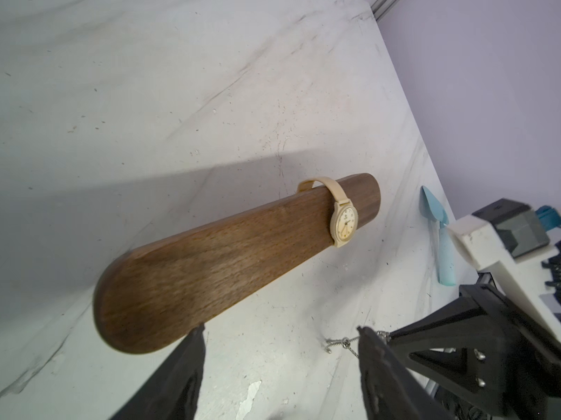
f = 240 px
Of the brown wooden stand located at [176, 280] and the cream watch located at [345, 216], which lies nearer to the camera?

The brown wooden stand

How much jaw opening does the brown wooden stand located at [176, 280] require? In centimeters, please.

4.9 centimeters

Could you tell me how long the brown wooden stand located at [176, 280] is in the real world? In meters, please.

0.170 meters

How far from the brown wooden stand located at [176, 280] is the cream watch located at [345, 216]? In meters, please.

0.138 meters

